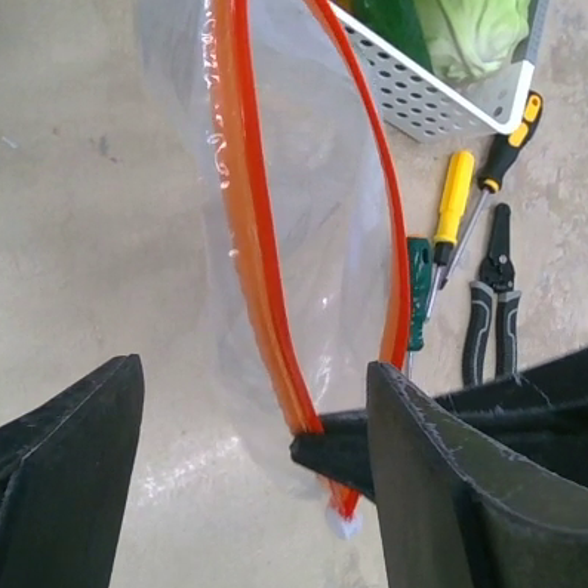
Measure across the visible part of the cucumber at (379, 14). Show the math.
Actual size ≈ 3.3 cm
Edges: (359, 20), (413, 4)
Apparent size = √((413 − 359)² + (20 − 4)²) = 56 px
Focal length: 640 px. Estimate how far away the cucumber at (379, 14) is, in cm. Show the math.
Distance = focal length × actual size / apparent size = 640 × 3.3 / 56 = 37.7 cm
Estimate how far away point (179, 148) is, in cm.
41.1
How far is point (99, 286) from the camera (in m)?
0.38
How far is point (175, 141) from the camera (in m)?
0.41
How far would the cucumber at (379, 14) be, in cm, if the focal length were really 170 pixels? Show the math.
Distance = focal length × actual size / apparent size = 170 × 3.3 / 56 = 10.0 cm
